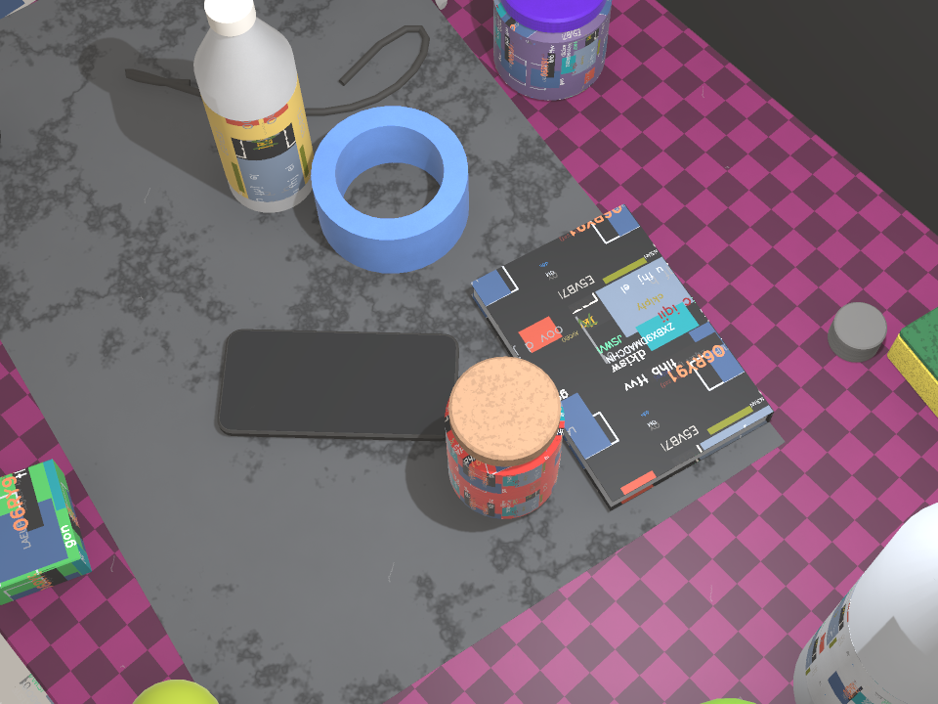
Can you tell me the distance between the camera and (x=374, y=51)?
1.11 m

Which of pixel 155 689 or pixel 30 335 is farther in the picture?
pixel 30 335

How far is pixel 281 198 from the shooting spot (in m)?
1.04

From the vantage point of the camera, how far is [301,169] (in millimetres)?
1026

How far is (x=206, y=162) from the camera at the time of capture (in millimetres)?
1072

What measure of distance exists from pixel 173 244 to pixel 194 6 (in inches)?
8.38

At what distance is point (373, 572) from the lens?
938 millimetres

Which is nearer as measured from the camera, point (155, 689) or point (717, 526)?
point (155, 689)

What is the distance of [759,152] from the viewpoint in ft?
3.51

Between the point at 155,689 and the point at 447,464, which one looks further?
the point at 447,464

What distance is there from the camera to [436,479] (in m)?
0.96

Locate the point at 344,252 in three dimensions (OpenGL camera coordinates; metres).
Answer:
(-0.088, 0.070, -1.027)

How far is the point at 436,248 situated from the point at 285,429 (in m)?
0.17

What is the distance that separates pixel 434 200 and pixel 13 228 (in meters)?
0.31

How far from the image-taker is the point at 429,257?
1025 mm

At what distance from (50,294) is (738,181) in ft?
1.64

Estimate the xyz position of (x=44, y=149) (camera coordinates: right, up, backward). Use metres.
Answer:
(-0.316, 0.151, -1.080)

